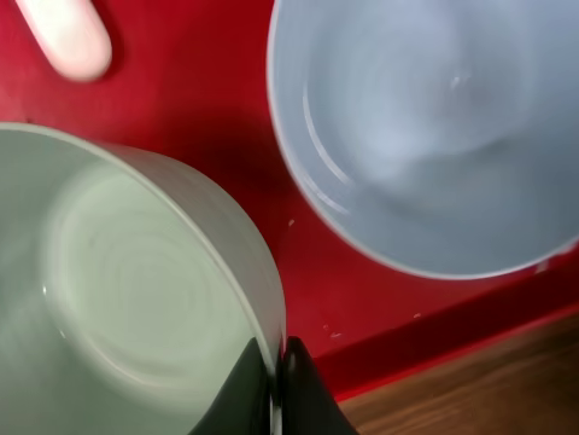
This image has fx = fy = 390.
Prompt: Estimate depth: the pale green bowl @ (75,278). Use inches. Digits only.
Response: 5.2

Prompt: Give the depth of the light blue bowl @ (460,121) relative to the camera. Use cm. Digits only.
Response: 14.3

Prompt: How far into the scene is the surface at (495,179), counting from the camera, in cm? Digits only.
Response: 13.7

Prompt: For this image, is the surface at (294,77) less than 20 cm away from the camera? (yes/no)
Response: Yes.

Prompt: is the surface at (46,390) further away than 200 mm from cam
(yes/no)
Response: No.

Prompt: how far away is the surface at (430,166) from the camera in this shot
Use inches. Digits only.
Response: 5.6

